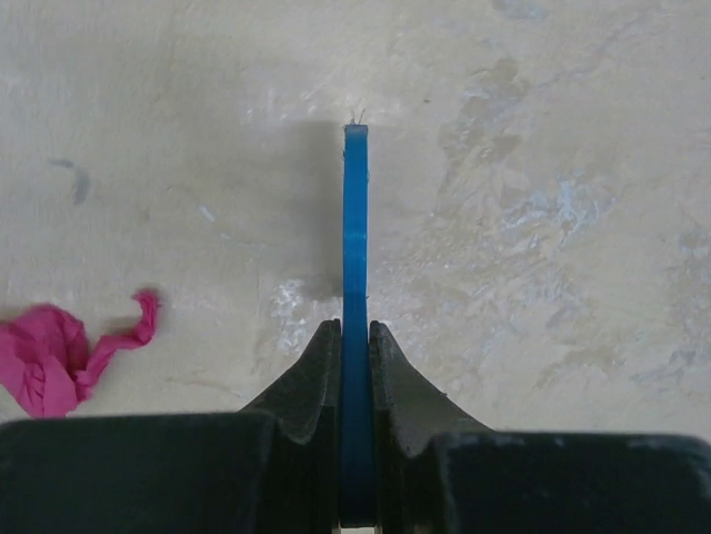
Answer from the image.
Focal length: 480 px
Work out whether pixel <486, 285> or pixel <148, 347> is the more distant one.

Pixel <486, 285>.

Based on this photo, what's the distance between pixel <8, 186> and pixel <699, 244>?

Roughly 39.7 cm.

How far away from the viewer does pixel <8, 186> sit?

Roughly 20.1 cm.

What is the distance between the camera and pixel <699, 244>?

Roughly 32.2 cm.

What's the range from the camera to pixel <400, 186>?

Roughly 24.9 cm.

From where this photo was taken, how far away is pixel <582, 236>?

Roughly 29.2 cm.

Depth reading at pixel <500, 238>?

Roughly 27.6 cm.

